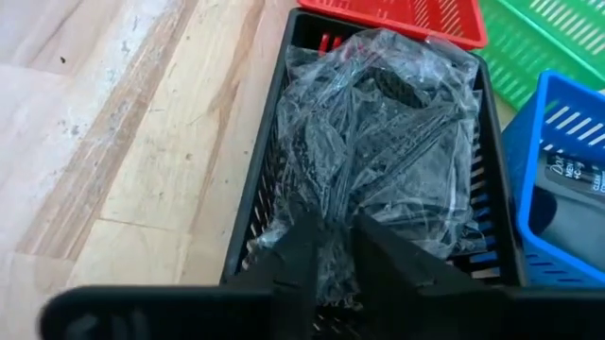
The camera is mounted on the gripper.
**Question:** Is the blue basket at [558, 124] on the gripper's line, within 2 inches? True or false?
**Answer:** False

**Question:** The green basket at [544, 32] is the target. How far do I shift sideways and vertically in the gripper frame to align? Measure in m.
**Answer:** Right 0.136 meters, then up 0.071 meters

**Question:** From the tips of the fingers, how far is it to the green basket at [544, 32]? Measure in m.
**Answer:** 0.188 meters

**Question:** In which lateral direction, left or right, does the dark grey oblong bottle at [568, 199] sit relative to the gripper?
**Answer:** Right

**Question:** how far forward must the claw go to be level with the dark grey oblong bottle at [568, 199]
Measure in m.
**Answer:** 0.048 meters

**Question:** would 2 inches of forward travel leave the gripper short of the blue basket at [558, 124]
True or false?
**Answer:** True

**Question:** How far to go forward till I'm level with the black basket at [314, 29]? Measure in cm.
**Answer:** 8.8 centimeters

